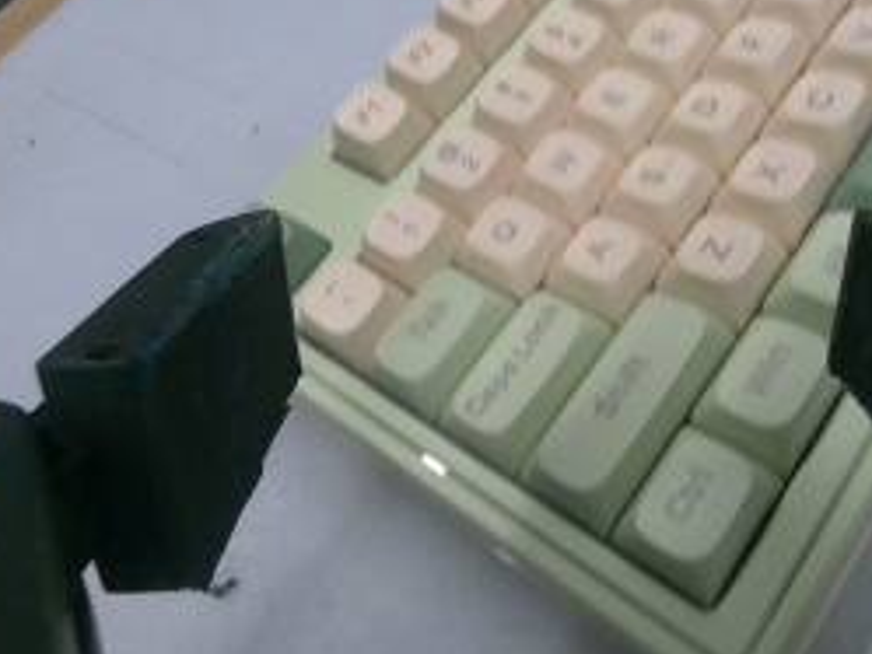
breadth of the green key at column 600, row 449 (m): 0.016
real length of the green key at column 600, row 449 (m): 0.039
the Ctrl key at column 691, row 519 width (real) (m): 0.016
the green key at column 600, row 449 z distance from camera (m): 0.119
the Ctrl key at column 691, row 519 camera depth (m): 0.111
